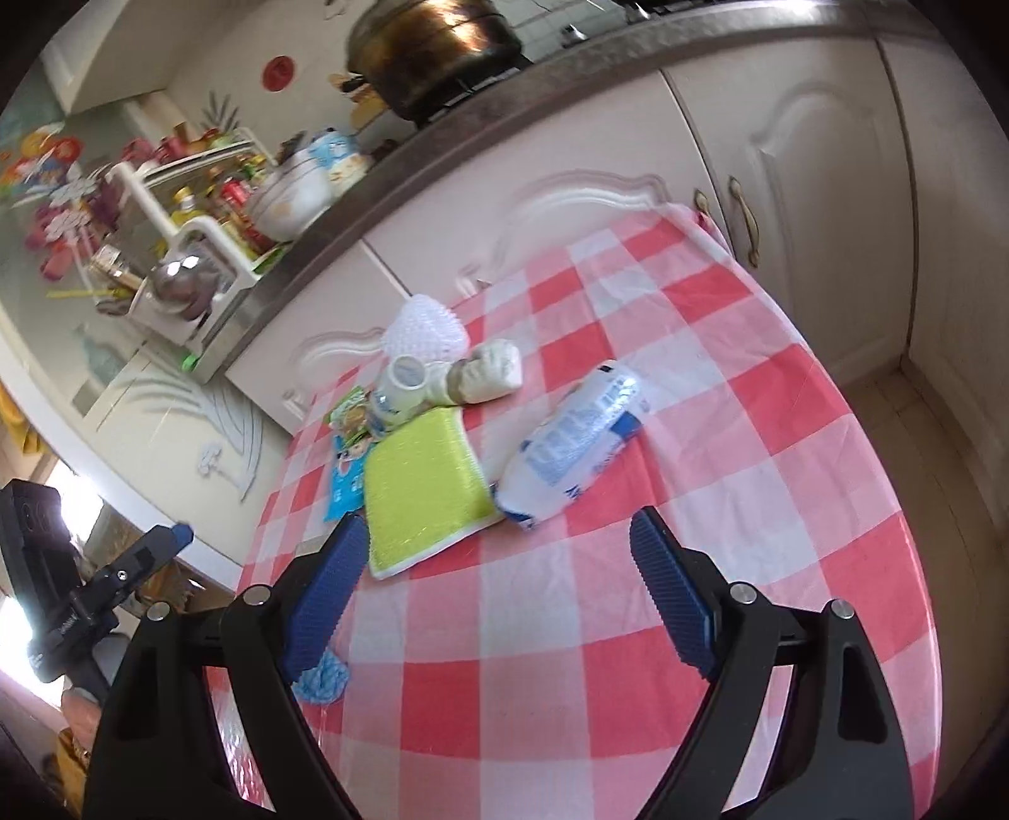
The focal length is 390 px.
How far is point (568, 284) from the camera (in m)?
0.350
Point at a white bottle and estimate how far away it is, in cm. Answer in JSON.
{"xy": [559, 462], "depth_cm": 17.6}
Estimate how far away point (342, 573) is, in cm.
9.0
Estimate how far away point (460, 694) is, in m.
0.156
